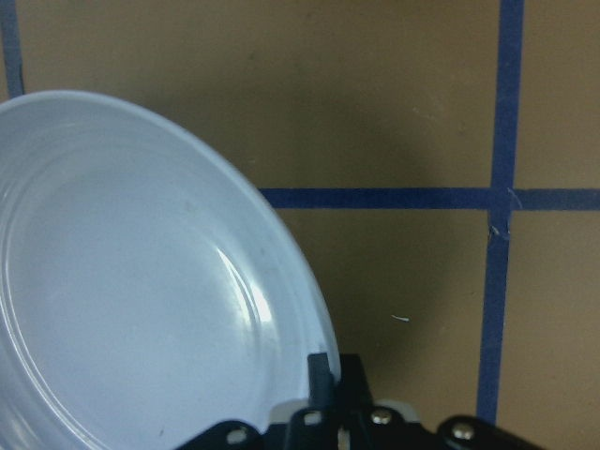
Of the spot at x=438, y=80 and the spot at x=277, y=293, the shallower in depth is the spot at x=277, y=293.
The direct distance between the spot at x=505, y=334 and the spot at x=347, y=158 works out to 11.3cm.
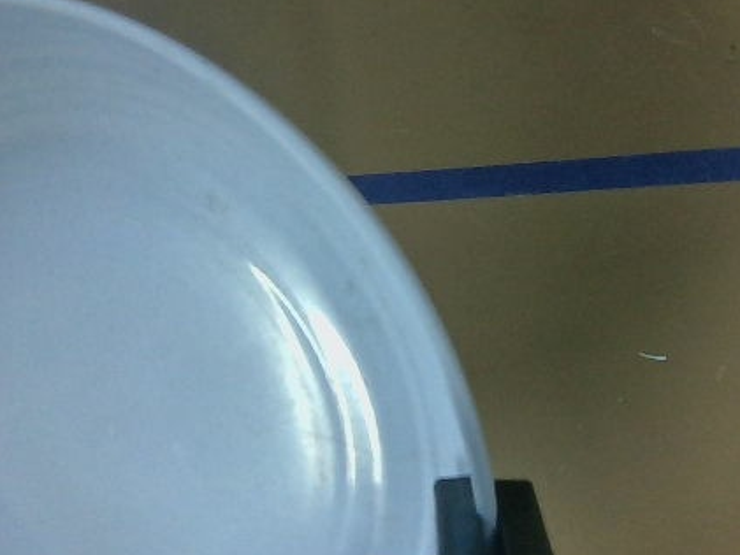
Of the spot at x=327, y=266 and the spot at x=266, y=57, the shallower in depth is the spot at x=327, y=266.
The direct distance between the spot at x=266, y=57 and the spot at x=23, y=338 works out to 11.0cm.
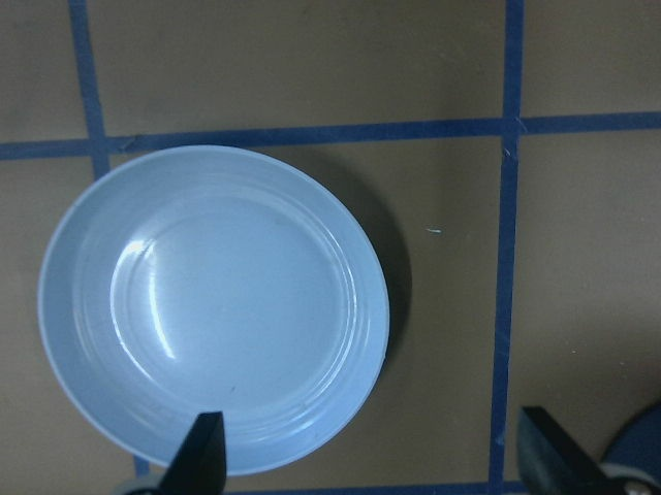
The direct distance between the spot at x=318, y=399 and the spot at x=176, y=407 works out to 9.1cm.
